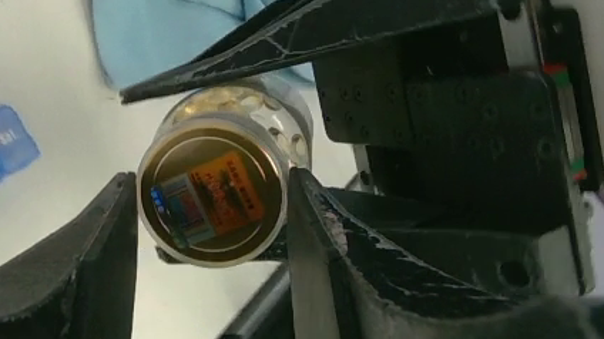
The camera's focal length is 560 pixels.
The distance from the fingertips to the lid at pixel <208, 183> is 9 millimetres.
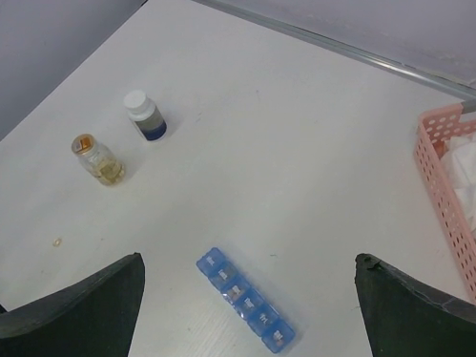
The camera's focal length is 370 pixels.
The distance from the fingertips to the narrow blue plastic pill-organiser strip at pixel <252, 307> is 361 millimetres.
